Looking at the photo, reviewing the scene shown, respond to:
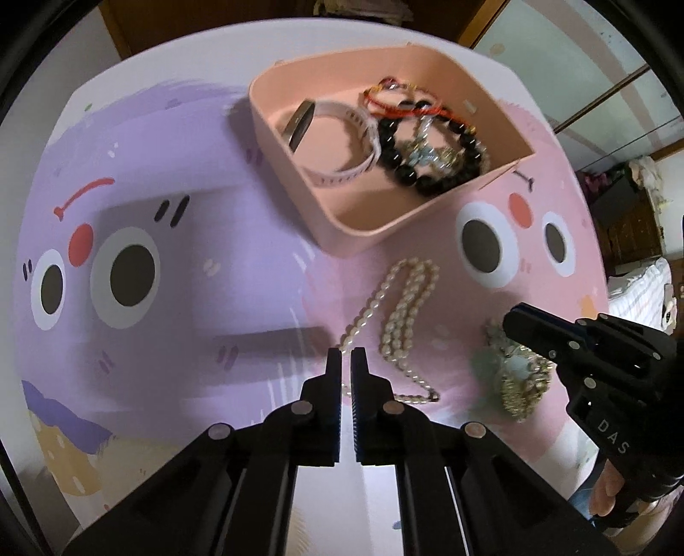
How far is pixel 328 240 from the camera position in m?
0.131

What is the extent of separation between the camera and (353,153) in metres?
0.162

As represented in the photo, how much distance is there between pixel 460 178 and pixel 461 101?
0.088m

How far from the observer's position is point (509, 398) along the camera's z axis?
6.16 inches

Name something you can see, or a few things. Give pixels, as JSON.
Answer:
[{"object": "tray", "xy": [342, 223]}]

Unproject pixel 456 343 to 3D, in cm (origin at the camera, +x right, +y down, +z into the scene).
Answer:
(7.7, 3.5, 16.0)

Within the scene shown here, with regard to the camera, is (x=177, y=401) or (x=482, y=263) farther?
(x=482, y=263)

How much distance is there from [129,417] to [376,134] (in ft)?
0.813

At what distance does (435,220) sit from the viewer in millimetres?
169

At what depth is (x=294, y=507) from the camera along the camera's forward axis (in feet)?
0.416

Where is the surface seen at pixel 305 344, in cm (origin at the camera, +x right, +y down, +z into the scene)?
(-2.0, 3.0, 14.4)

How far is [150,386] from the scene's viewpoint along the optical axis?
124 mm

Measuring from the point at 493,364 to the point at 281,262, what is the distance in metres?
0.162

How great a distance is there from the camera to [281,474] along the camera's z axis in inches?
2.06

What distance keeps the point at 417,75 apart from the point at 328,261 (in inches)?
7.69

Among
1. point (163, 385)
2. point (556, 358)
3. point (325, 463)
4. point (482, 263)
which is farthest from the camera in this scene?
point (482, 263)

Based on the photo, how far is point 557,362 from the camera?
96 mm

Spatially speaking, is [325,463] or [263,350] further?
[263,350]
